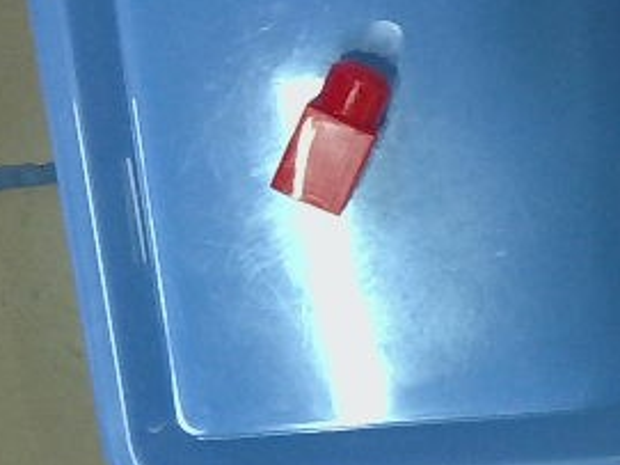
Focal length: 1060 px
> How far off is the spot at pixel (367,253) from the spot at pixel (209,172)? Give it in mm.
Approx. 74 mm.
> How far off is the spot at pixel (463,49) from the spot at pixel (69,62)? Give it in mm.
Approx. 154 mm.
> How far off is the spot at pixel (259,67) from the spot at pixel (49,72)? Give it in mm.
Approx. 81 mm.
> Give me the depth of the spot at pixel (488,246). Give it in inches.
Approx. 17.6 in.
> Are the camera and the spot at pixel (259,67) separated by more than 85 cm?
Nope.
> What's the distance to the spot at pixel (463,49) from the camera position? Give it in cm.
Approx. 42.9 cm.
